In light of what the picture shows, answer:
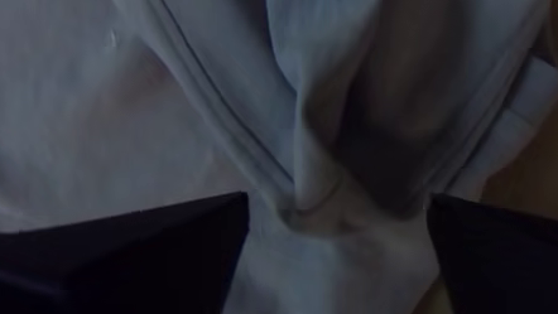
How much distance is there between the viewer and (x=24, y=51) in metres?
0.173

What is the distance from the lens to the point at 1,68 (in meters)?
0.176

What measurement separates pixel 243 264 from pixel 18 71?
134 millimetres

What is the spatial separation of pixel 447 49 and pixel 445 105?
1.6 cm

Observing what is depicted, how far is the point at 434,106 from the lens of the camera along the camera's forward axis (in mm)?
117

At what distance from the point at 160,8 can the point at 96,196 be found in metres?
0.080

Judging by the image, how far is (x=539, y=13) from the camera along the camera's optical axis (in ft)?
0.337

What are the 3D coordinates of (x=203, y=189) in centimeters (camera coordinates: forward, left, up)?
(15.6, 2.7, -1.2)

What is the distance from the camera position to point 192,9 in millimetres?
130

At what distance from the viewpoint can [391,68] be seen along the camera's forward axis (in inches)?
4.60

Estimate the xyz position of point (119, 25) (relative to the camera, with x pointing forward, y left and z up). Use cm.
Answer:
(16.1, 6.6, 5.0)

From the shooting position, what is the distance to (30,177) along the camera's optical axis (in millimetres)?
173

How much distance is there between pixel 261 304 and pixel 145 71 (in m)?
0.097

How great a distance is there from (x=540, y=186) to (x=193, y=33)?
13.0 centimetres

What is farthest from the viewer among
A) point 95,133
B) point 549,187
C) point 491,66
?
point 95,133

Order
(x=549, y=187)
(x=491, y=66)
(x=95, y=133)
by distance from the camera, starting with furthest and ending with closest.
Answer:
1. (x=95, y=133)
2. (x=549, y=187)
3. (x=491, y=66)

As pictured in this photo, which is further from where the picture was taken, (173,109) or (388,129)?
(173,109)

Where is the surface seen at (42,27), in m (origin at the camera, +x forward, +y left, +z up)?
(0.171, 0.110, 0.054)

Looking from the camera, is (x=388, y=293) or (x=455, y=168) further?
(x=388, y=293)

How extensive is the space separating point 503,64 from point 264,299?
0.370 ft

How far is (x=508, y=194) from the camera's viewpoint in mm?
137

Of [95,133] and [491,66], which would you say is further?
[95,133]

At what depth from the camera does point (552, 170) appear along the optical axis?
134 mm
